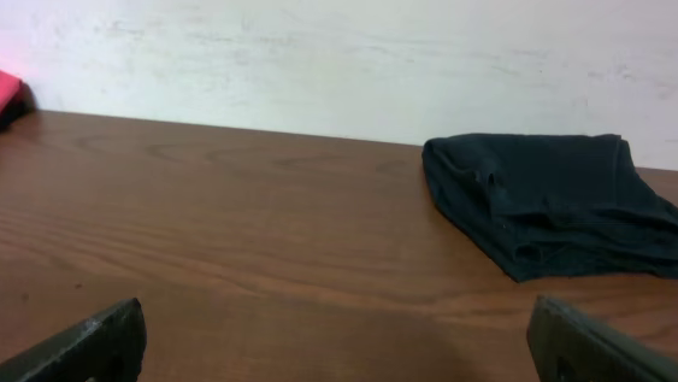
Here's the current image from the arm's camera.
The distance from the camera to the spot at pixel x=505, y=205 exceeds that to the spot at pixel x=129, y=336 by 28.2 cm.
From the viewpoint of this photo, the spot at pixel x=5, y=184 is 45.5 cm away.
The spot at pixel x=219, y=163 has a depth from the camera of 53.2 cm.
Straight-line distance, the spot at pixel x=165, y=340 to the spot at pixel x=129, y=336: 22.8 cm.
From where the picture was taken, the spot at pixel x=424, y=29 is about 53.1 cm away.
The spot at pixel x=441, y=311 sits 32.8 cm from the camera.
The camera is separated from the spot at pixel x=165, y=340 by 28.8 cm.
